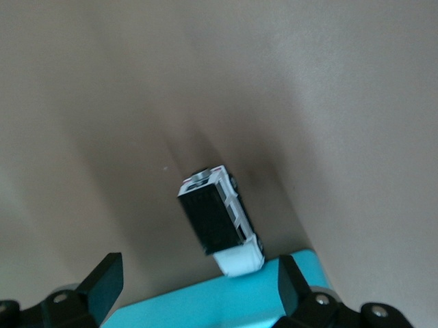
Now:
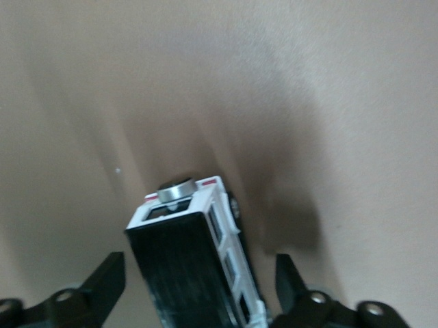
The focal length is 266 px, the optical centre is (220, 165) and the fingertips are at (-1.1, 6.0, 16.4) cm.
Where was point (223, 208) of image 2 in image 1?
[226, 182]
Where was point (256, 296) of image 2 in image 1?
[250, 230]
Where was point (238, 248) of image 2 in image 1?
[238, 203]
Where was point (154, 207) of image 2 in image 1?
[189, 185]
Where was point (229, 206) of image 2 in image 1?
[230, 181]
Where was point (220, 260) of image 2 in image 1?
[225, 207]
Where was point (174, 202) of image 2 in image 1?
[199, 181]
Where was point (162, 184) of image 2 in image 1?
[193, 172]
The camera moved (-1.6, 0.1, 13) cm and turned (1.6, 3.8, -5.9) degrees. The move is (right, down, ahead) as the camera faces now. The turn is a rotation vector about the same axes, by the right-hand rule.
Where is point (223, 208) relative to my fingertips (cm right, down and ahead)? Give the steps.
Same point in image 1: (226, 182)
Lens distortion: small
With the camera's turn undone = (226, 182) rotated by (-1.6, -3.8, 5.9) degrees = (206, 189)
Disparity in y = 189 − 208 = -19 px
Pixels from centre = 189 − 165 = 24 px
Depth = (focal length × move down − pixels from centre × move ahead) ÷ disparity = (266 × 0.1 − 24 × 13) ÷ (-19) = (26.6 − 312) ÷ (-19) = -285.4 ÷ (-19) = 15.0 cm
Right of the camera = (x − centre x) × depth ÷ focal length = (223 − 220) × 15.0 ÷ 266 = 0.2 cm
Down from the camera = (y − centre y) × depth ÷ focal length = (208 − 165) × 15.0 ÷ 266 = 2.4 cm
Offset = (right, down, depth) − fingertips = (0.2, 2.4, 15.0) − (-1.1, 6.0, 16.4) = (1.3, -3.6, -1.4) cm
Would closing now pinch that exact spot? no
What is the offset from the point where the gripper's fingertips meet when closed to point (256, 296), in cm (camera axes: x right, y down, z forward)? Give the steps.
Same point in image 1: (250, 230)
Lens distortion: small
With the camera's turn undone = (250, 230) rotated by (-1.6, -3.8, 5.9) degrees = (225, 239)
Disparity in y = 239 − 296 = -57 px
Pixels from centre = 239 − 165 = 74 px
Depth = (focal length × move down − pixels from centre × move ahead) ÷ disparity = (266 × 0.1 − 74 × 13) ÷ (-57) = (26.6 − 962) ÷ (-57) = -935.4 ÷ (-57) = 16.4 cm
Right of the camera = (x − centre x) × depth ÷ focal length = (256 − 220) × 16.4 ÷ 266 = 2.2 cm
Down from the camera = (y − centre y) × depth ÷ focal length = (296 − 165) × 16.4 ÷ 266 = 8.1 cm
Offset = (right, down, depth) − fingertips = (2.2, 8.1, 16.4) − (-1.1, 6.0, 16.4) = (3.3, 2.1, 0.0) cm
Would closing now pinch that exact spot? no
